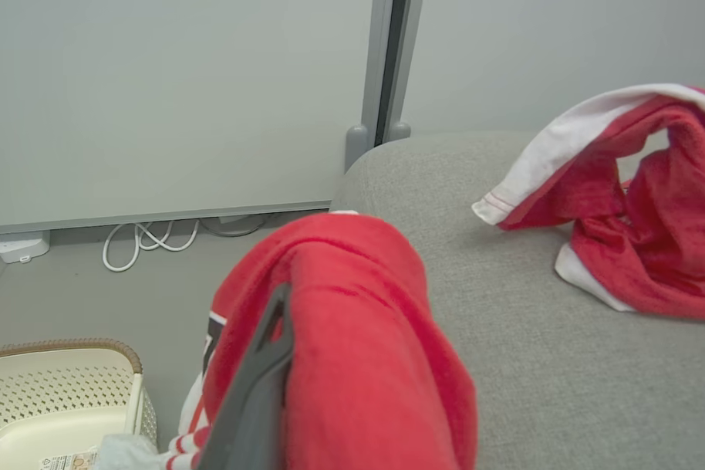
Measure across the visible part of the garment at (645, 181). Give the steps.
Physical size: about 12.6 cm
Opposite edges: (631, 310), (656, 85)
Apparent size = sqrt((656 - 631)^2 + (310 - 85)^2) = 226 px
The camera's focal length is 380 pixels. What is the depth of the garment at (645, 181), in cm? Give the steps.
Depth = focal length * physical size / apparent size = 380 * 12.6 / 226 = 21.2 cm
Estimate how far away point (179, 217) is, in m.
0.772
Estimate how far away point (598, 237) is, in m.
0.235
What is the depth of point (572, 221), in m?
0.281
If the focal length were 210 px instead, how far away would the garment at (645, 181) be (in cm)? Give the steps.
Depth = focal length * physical size / apparent size = 210 * 12.6 / 226 = 11.7 cm
